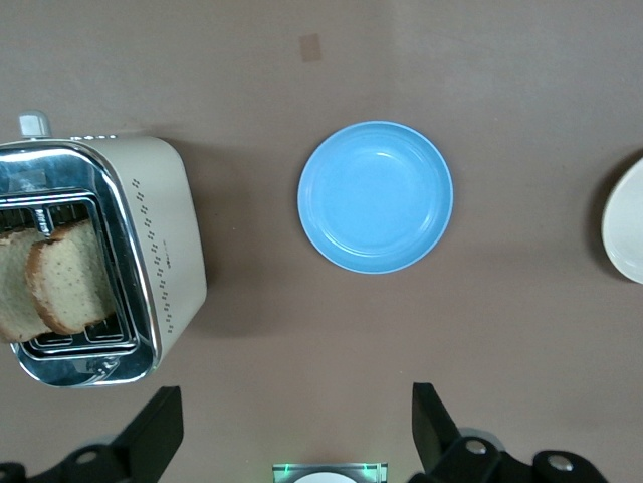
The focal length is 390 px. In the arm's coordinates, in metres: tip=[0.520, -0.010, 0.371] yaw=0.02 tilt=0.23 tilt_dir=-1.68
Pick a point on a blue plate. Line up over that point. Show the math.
Blue plate: at (376, 200)
Going straight down, the gripper lands at: (324, 206)
Error right in the image ≈ 0.068 m
Error up in the image ≈ 0.006 m
Image right, in the arm's axes = (cos(yaw), sin(yaw)) = (cos(0.02), sin(0.02)) = (1.000, 0.020)
Image up, in the arm's axes = (-sin(yaw), cos(yaw)) = (-0.020, 1.000)
Move = error right · image right + error up · image up = 0.068 · (1.000, 0.020) + 0.006 · (-0.020, 1.000) = (0.068, 0.007) m
Goal = tip + move = (0.520, -0.010) + (0.068, 0.007) = (0.588, -0.003) m
Length of the move = √(0.068² + 0.007²) = 0.068 m
Already lined up (within 0.02 m)? 0.068 ≥ 0.02, so no
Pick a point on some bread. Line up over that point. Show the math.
Bread: at (21, 324)
Going straight down, the gripper lands at: (324, 206)
Error right in the image ≈ -0.276 m
Error up in the image ≈ -0.063 m
Image right, in the arm's axes = (cos(yaw), sin(yaw)) = (cos(0.02), sin(0.02)) = (1.000, 0.020)
Image up, in the arm's axes = (-sin(yaw), cos(yaw)) = (-0.020, 1.000)
Move = error right · image right + error up · image up = -0.276 · (1.000, 0.020) + (-0.063) · (-0.020, 1.000) = (-0.275, -0.069) m
Goal = tip + move = (0.520, -0.010) + (-0.275, -0.069) = (0.245, -0.079) m
Length of the move = √((-0.275)² + (-0.069)²) = 0.284 m
Already lined up (within 0.02 m)? 0.284 ≥ 0.02, so no
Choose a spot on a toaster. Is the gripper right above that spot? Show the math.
Toaster: at (124, 183)
Going straight down, the gripper lands at: (324, 206)
Error right in the image ≈ -0.179 m
Error up in the image ≈ 0.059 m
Image right, in the arm's axes = (cos(yaw), sin(yaw)) = (cos(0.02), sin(0.02)) = (1.000, 0.020)
Image up, in the arm's axes = (-sin(yaw), cos(yaw)) = (-0.020, 1.000)
Move = error right · image right + error up · image up = -0.179 · (1.000, 0.020) + 0.059 · (-0.020, 1.000) = (-0.180, 0.055) m
Goal = tip + move = (0.520, -0.010) + (-0.180, 0.055) = (0.340, 0.045) m
Length of the move = √((-0.180)² + 0.055²) = 0.188 m
Lined up (within 0.02 m)? 0.188 ≥ 0.02, so no
